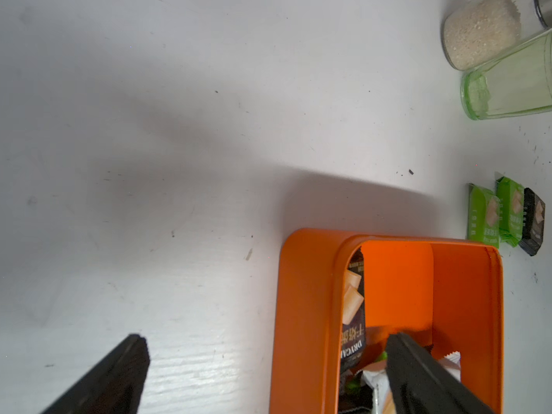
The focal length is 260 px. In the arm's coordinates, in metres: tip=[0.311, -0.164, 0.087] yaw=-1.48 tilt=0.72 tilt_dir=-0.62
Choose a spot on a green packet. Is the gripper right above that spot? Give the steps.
Green packet: at (509, 190)
Spot straight below the gripper: (208, 291)
Gap right in the picture ≈ 0.384 m
Gap up in the picture ≈ 0.071 m
Picture right, in the arm's axes = (cos(yaw), sin(yaw)) = (cos(-1.48), sin(-1.48)) = (0.091, -0.996)
Picture up, in the arm's axes = (-sin(yaw), cos(yaw)) = (0.996, 0.091)
Move = gap right × picture right + gap up × picture up = 0.384 × (0.091, -0.996) + 0.071 × (0.996, 0.091) = (0.106, -0.376) m
Target = tip + move = (0.311, -0.164) + (0.106, -0.376) = (0.417, -0.540) m
Distance to move = √(0.106² + (-0.376)²) = 0.391 m
Lined up (within 0.02 m)? 0.391 ≥ 0.02, so no
